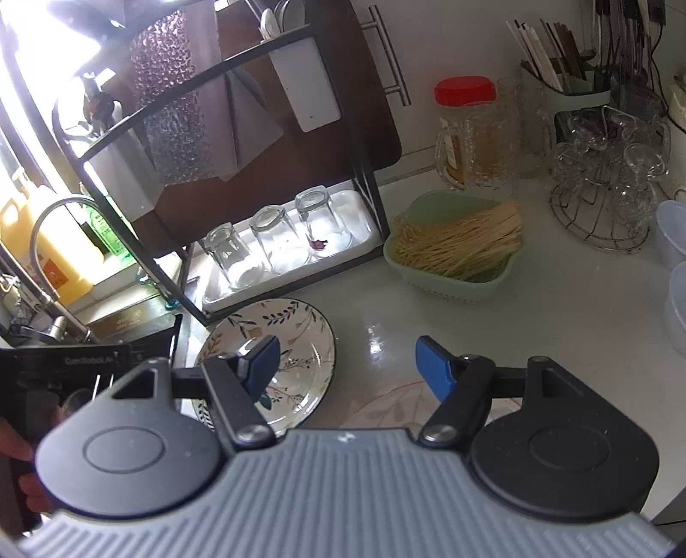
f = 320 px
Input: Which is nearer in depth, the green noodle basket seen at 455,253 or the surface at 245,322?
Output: green noodle basket seen at 455,253
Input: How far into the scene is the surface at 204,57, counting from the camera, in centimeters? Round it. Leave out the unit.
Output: 22
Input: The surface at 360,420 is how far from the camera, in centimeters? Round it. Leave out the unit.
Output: 25
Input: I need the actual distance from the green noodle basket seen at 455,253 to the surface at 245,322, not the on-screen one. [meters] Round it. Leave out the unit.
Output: 0.27
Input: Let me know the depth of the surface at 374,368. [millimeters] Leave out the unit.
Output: 316
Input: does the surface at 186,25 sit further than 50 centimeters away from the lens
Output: No
